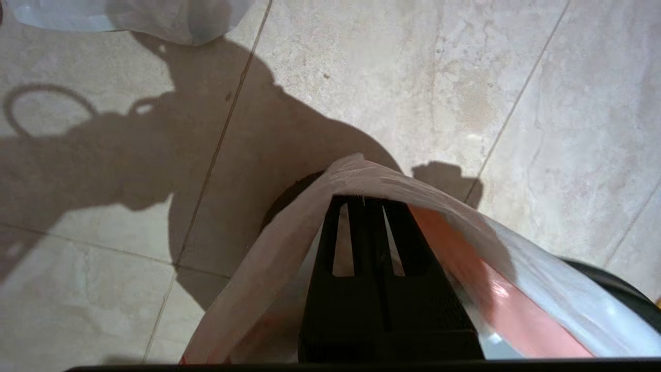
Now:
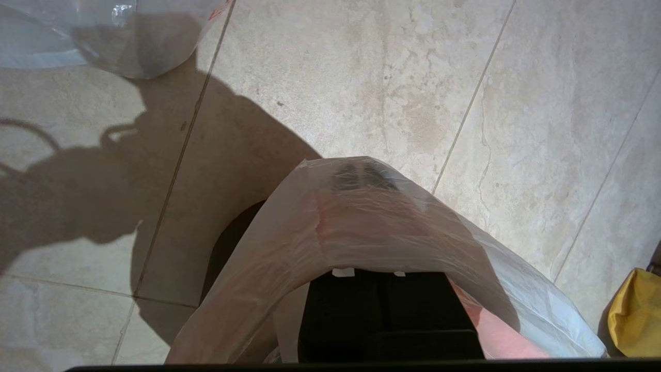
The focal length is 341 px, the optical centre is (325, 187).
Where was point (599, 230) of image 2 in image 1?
[654, 224]
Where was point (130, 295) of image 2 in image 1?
[171, 264]
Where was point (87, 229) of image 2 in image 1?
[132, 196]
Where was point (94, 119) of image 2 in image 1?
[142, 86]
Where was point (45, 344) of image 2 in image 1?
[95, 304]
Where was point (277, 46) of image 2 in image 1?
[326, 14]
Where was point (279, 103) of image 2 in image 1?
[325, 75]
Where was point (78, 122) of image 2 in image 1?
[127, 89]
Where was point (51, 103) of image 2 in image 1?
[102, 69]
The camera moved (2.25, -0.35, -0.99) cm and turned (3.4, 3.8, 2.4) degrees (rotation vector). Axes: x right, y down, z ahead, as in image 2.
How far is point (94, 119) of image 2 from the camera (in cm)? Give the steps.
Match in image 1: (142, 86)
Lens distortion: small
Corrected for the turn = (142, 86) rotated by (-3.4, -3.8, -2.4) degrees = (111, 113)
Shift in x = 111 - 94 = 17 px
Pixels from centre = 111 - 325 = -214 px
Depth = (focal length * move right - pixels from centre * move ahead) / shift = (341 * 2.25 - (-214) * (-0.99)) / 17 = (767.25 - 211.86) / 17 = 555.39 / 17 = 32.7 cm
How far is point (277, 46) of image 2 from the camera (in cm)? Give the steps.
Match in image 1: (326, 14)
Lens distortion: small
Corrected for the turn = (326, 14) rotated by (-3.4, -3.8, -2.4) degrees = (297, 39)
Shift in x = 297 - 277 = 20 px
Pixels from centre = 297 - 325 = -28 px
Depth = (focal length * move right - pixels from centre * move ahead) / shift = (341 * 2.25 - (-28) * (-0.99)) / 20 = (767.25 - 27.72) / 20 = 739.53 / 20 = 37.0 cm
